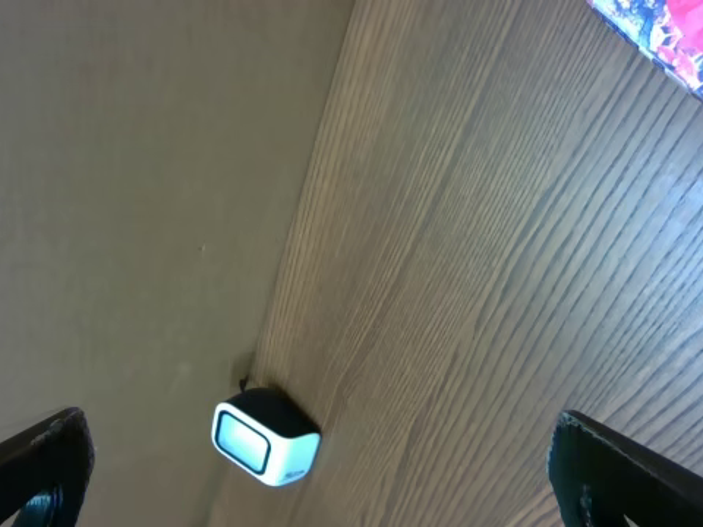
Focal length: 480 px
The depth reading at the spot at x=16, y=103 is 0.324 m.
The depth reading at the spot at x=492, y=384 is 0.427 m.
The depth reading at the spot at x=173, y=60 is 0.383 m.
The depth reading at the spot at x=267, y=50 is 0.435 m.
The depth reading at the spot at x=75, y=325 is 0.461 m.
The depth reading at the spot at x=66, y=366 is 0.483 m.
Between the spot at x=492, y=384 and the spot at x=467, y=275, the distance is 0.098 m.
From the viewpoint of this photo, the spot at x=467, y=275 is 0.427 m away.
